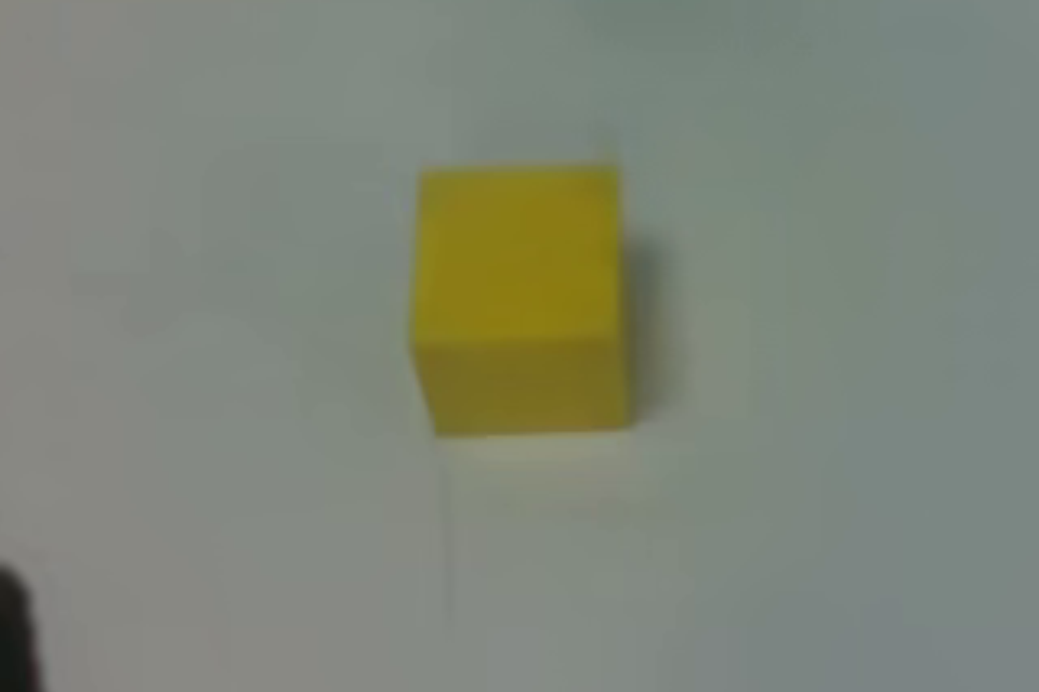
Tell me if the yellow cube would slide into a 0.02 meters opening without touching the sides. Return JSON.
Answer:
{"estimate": false}
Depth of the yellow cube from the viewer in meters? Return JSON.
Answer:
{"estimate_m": 0.368}
